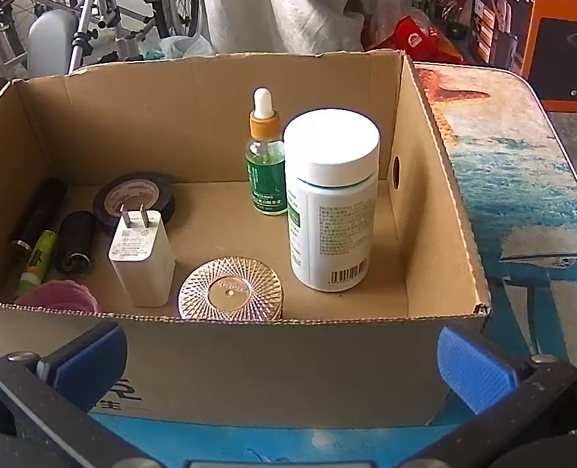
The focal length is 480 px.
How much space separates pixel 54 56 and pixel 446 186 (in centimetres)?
106.7

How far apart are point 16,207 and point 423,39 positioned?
1.293m

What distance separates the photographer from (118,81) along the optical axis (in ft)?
1.126

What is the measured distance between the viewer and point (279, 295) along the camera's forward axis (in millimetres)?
271

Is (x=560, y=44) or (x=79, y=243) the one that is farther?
(x=560, y=44)

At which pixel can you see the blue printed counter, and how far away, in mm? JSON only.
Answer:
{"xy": [522, 179], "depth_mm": 393}

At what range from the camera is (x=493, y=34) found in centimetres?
135.4

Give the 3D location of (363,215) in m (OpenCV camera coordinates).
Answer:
(0.042, -0.010, 0.275)

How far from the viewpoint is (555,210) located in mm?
364

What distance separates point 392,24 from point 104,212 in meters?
1.263

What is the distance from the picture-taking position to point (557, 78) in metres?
1.212

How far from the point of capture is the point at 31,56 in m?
1.010

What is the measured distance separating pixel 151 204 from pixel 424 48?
1246 mm

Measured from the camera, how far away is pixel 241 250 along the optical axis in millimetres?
351

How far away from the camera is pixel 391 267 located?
0.330 m

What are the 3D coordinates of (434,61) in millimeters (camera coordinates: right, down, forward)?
(461, -540, 1435)

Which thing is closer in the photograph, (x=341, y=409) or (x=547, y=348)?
(x=341, y=409)

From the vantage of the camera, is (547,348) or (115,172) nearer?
(547,348)
